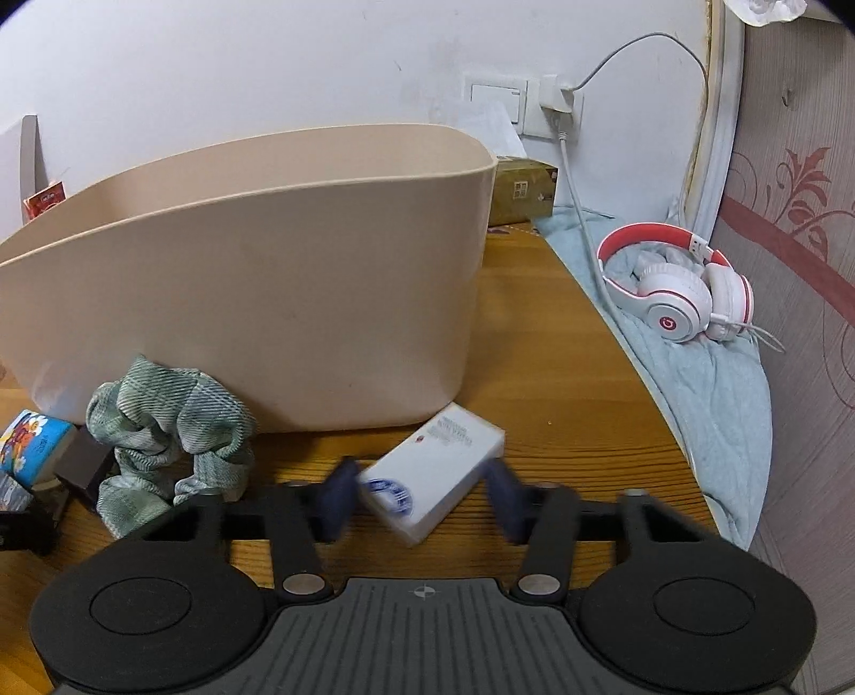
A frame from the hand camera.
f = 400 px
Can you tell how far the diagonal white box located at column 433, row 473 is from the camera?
150 mm
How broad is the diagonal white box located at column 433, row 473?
33 mm
